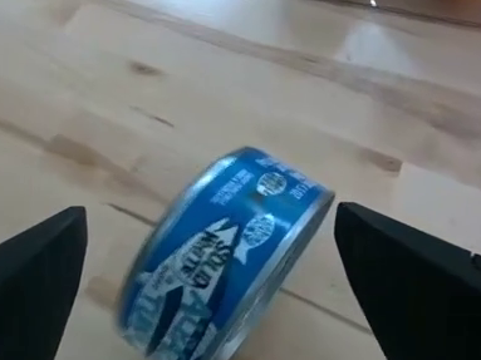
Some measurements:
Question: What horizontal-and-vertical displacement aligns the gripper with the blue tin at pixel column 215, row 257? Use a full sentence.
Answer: Centering the claw on the blue tin means moving it 0.2 cm left and 0.8 cm down.

